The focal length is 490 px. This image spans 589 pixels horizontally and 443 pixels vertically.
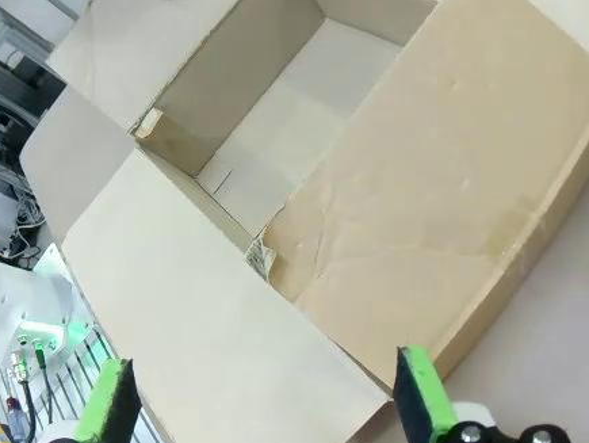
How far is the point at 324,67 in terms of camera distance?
511 mm

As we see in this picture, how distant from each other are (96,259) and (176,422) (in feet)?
0.59

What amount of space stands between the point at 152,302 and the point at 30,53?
5.978 feet

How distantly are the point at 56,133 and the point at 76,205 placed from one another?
0.19 m

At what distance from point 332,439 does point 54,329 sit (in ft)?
2.00

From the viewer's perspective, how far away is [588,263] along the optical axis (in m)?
0.33

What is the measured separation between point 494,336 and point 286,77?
0.35m

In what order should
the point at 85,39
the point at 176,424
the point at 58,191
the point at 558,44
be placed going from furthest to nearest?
the point at 58,191, the point at 85,39, the point at 176,424, the point at 558,44

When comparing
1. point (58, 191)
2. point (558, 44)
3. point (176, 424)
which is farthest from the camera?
point (58, 191)

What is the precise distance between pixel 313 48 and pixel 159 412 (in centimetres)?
40.8

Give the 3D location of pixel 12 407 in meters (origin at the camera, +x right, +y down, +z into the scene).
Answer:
(-0.503, 0.340, 0.739)

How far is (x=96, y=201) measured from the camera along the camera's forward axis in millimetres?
462

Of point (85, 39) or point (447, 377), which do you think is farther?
point (85, 39)

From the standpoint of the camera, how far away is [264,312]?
0.33 metres

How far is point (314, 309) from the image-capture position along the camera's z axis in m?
0.27

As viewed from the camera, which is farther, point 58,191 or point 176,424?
point 58,191

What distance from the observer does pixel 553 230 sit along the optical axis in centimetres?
32.9

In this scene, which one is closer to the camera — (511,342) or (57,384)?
(511,342)

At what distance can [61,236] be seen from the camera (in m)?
0.63

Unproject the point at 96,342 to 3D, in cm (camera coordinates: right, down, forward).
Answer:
(-31.1, 19.3, 71.8)

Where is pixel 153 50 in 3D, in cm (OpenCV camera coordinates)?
(-14.0, -17.4, 46.1)

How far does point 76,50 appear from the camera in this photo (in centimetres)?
47.6

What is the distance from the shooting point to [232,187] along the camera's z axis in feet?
1.68
